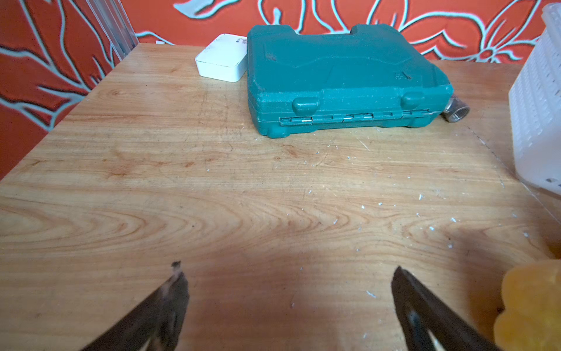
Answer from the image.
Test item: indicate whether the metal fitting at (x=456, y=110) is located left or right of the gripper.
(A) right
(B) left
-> A
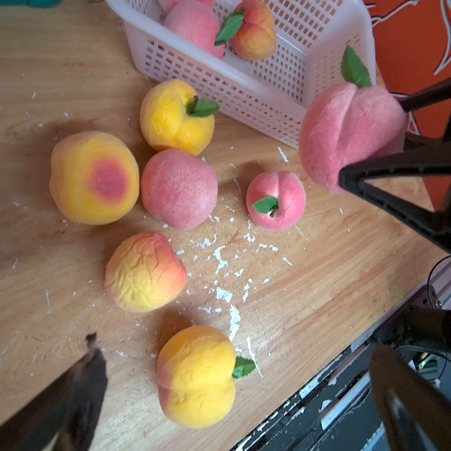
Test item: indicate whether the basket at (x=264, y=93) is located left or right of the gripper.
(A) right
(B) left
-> A
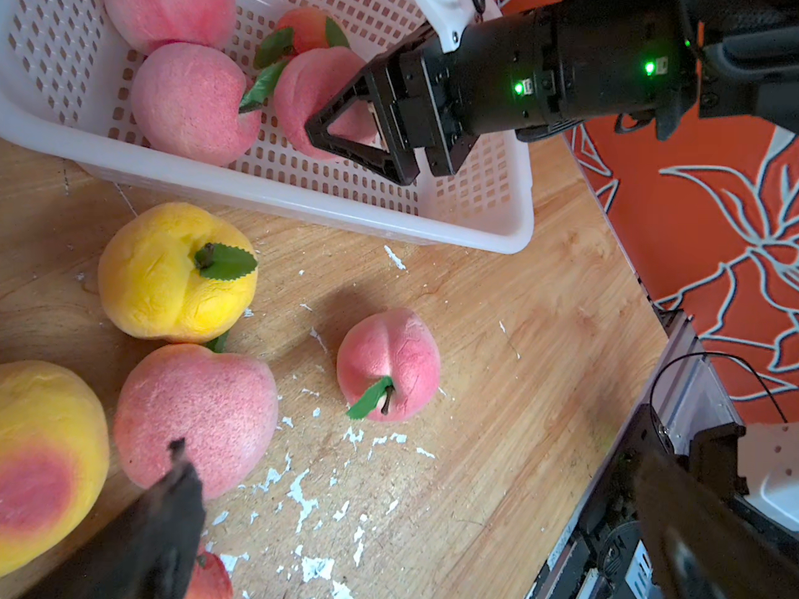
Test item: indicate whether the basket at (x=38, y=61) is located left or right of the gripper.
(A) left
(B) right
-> A
